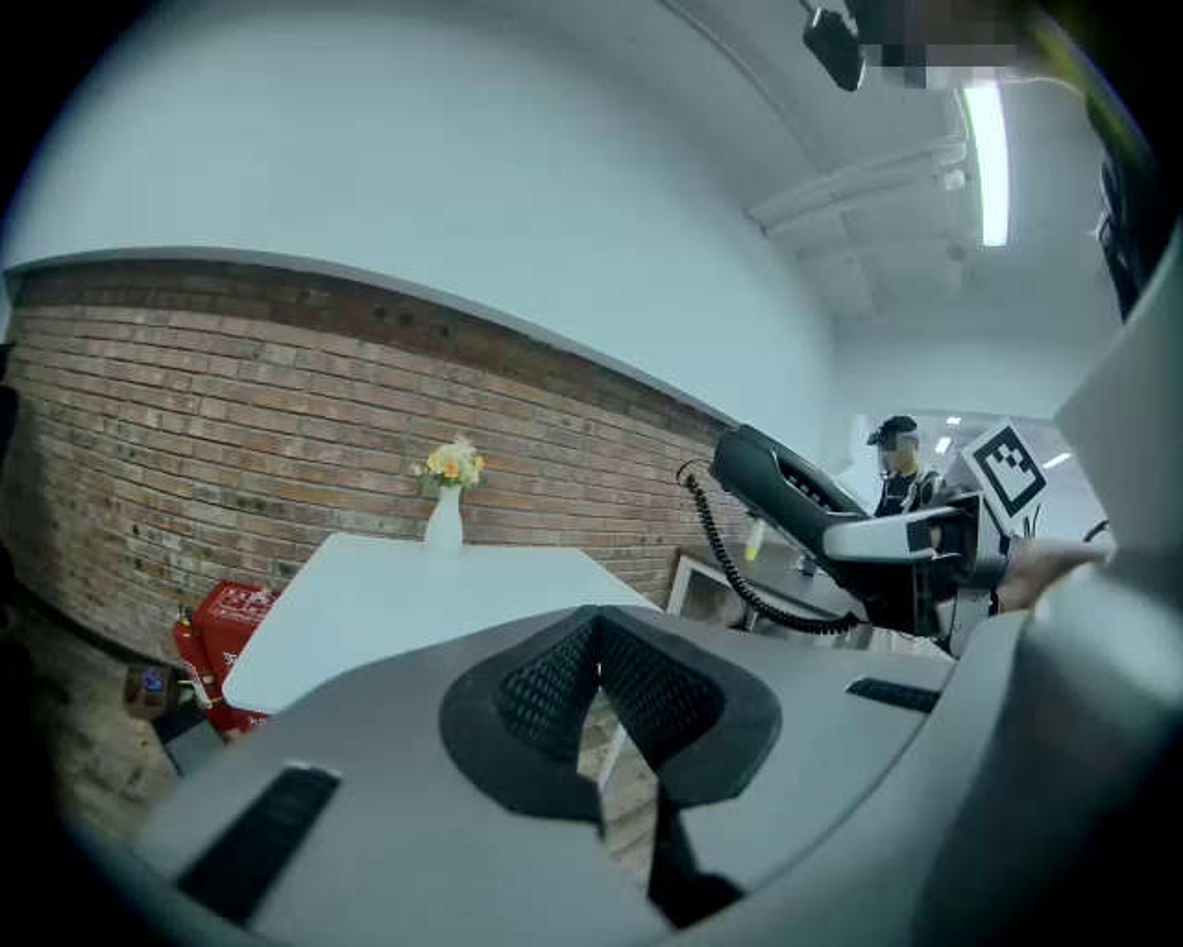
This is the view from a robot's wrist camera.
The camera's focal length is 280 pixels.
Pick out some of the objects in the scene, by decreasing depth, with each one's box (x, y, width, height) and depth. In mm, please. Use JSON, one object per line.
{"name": "white flower vase", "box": [423, 486, 39, 69], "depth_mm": 664}
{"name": "yellow flower bouquet", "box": [410, 437, 74, 51], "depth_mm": 618}

